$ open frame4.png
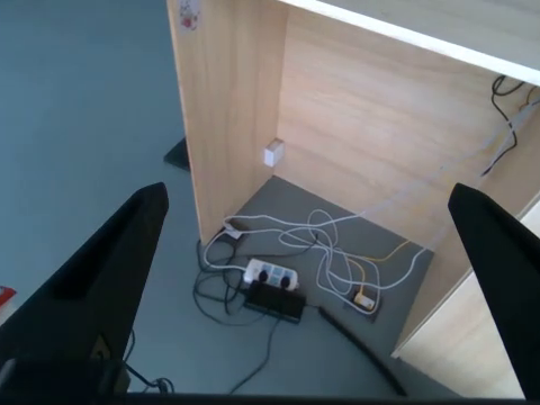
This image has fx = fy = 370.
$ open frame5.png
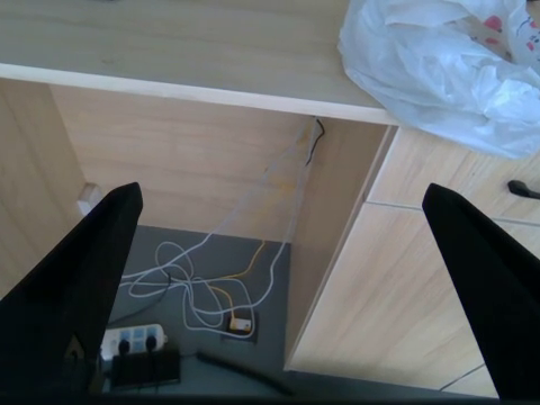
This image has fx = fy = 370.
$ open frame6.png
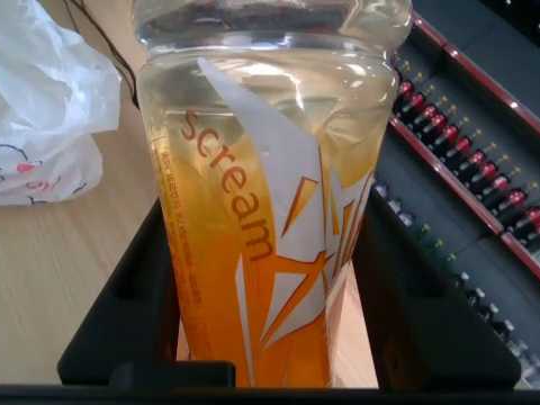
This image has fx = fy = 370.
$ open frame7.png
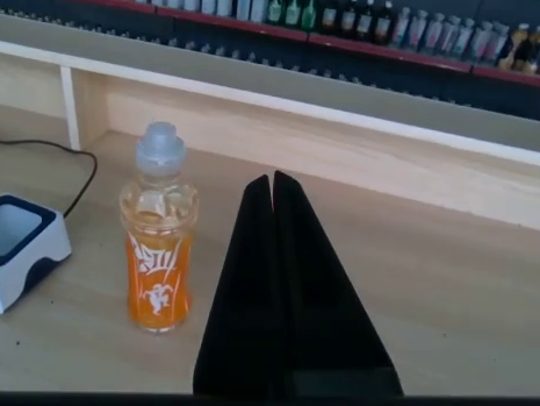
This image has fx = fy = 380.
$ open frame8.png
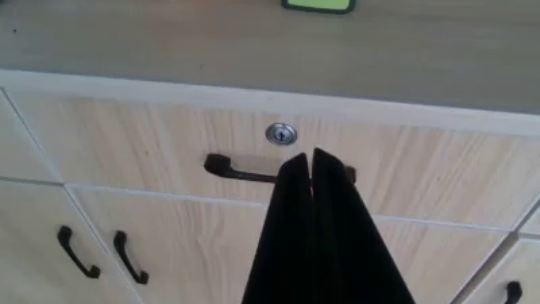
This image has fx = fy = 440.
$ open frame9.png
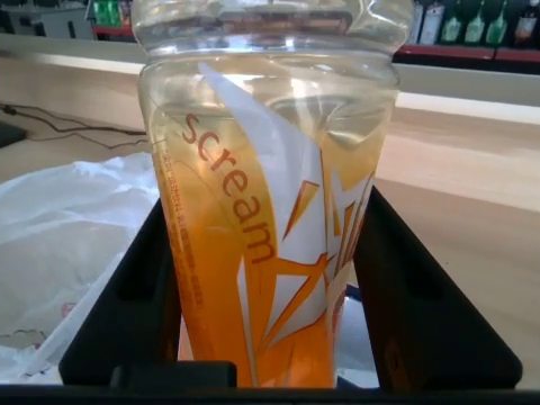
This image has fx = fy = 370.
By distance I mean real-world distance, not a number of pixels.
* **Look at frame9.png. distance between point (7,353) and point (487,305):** 0.43 m
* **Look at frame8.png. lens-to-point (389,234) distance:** 0.36 m
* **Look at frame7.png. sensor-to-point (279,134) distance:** 0.63 m
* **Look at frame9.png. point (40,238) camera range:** 0.41 m
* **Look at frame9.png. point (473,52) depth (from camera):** 1.62 m
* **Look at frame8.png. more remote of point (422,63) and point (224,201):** point (224,201)
